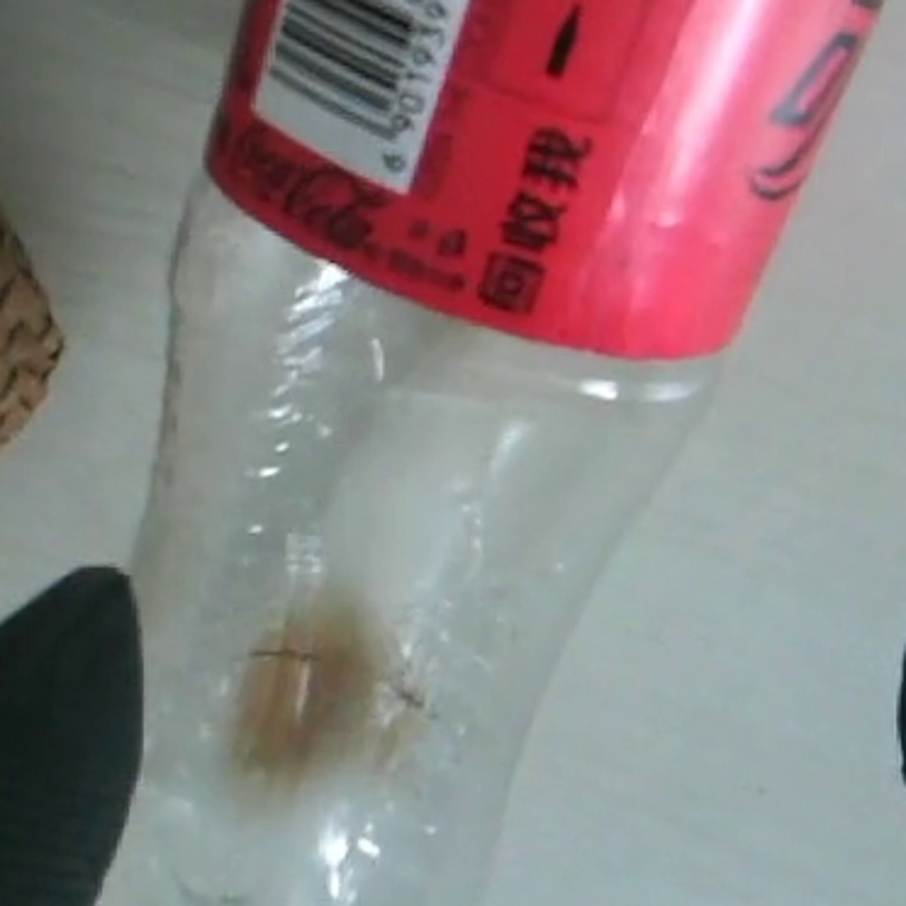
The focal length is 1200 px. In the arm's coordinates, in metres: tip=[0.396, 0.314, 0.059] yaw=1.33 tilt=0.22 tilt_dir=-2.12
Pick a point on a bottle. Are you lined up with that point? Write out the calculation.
Bottle: at (461, 283)
Going straight down, the gripper lands at: (597, 454)
Offset right in the image ≈ -0.006 m
Offset up in the image ≈ 0.038 m
Image right, in the arm's axes = (cos(yaw), sin(yaw)) = (cos(1.33), sin(1.33)) = (0.238, 0.971)
Image up, in the arm's axes = (-sin(yaw), cos(yaw)) = (-0.971, 0.238)
Move = offset right × image right + offset up × image up = -0.006 × (0.238, 0.971) + 0.038 × (-0.971, 0.238) = (-0.038, 0.003) m
New position = tip + move = (0.396, 0.314) + (-0.038, 0.003) = (0.358, 0.317) m
Length of the move = √((-0.038)² + 0.003²) = 0.038 m
Lined up (within 0.02 m)? 0.038 ≥ 0.02, so no
